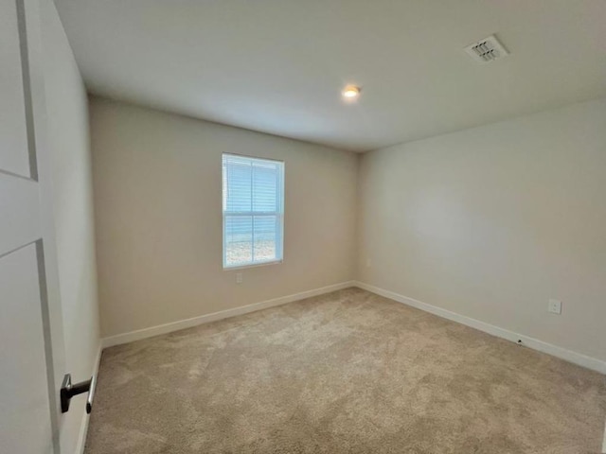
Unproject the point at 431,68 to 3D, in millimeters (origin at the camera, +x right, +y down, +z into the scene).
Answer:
(878, -1086, 1793)

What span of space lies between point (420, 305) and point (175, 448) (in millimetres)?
3102

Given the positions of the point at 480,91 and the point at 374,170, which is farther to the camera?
the point at 374,170

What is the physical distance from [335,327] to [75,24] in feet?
10.3

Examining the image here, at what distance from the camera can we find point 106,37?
1.52 metres

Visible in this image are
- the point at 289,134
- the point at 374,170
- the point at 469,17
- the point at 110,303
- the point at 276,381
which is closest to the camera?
the point at 469,17

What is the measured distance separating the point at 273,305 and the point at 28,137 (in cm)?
327

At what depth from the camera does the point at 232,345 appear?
2.52 meters

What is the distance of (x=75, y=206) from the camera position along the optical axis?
5.27ft

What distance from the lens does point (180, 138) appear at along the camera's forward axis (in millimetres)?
2740

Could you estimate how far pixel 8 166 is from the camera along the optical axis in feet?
1.43

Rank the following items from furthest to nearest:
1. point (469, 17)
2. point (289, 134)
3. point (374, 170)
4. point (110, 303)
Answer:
point (374, 170), point (289, 134), point (110, 303), point (469, 17)

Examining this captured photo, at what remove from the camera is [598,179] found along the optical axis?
86.9 inches

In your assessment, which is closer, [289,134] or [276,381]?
[276,381]

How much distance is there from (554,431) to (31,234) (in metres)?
2.63

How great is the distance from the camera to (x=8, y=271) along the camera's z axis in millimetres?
402

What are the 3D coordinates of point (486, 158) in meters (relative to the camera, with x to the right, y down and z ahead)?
(2.01, -0.75, 2.87)

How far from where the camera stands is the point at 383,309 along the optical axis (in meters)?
3.47

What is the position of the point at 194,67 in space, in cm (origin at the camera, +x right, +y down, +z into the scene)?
(-75, -111, 182)

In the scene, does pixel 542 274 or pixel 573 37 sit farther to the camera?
pixel 542 274

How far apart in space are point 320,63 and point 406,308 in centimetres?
310

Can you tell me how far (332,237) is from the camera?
4.15m

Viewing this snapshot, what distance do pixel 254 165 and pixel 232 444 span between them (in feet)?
8.96
